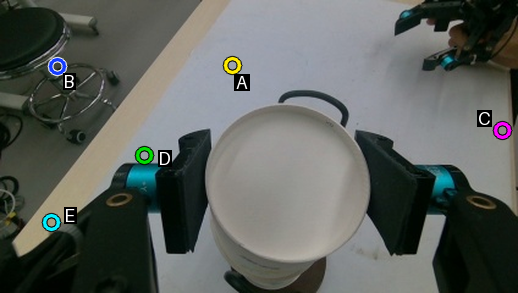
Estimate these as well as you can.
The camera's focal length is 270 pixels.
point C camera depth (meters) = 0.37
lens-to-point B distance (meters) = 1.38
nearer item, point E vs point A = point E
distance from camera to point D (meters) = 0.38
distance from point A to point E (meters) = 0.35
